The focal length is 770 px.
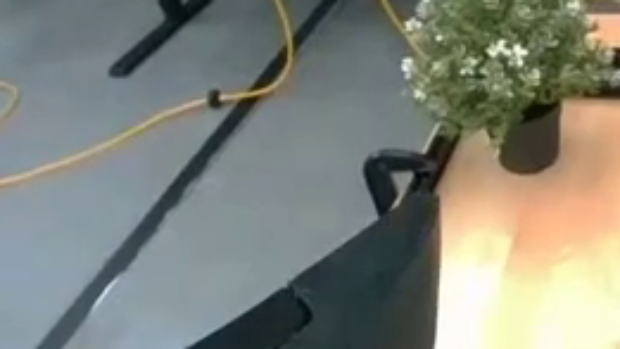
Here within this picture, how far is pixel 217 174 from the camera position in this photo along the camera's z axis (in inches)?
100.10

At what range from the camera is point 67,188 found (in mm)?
2746

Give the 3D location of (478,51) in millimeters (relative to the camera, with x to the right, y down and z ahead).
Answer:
(147, -108, 661)

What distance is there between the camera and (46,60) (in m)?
3.576

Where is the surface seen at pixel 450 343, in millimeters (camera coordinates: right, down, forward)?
(14, 17, 79)

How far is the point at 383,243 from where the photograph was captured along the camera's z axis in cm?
8.7

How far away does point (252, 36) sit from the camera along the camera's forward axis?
3.223 m

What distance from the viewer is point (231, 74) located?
9.917 ft

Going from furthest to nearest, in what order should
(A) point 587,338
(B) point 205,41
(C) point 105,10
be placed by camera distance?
(C) point 105,10 → (B) point 205,41 → (A) point 587,338

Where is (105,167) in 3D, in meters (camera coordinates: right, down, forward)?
(-0.653, -0.033, 2.782)

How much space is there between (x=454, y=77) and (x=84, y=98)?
2726mm

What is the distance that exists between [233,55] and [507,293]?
2.570 metres

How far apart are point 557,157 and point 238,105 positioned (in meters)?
2.122

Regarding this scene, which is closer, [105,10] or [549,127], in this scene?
[549,127]

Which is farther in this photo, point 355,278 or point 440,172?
point 440,172

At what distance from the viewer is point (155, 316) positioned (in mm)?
2135

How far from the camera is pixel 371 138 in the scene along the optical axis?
2431 mm

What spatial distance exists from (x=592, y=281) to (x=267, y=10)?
2861mm

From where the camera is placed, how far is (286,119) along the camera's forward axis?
105.08 inches

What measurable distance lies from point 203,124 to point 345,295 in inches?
108.49

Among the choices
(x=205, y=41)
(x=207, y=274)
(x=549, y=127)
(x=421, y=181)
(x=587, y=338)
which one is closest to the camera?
(x=587, y=338)

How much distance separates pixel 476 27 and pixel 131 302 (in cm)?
171.2

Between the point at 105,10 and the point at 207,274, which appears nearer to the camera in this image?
the point at 207,274
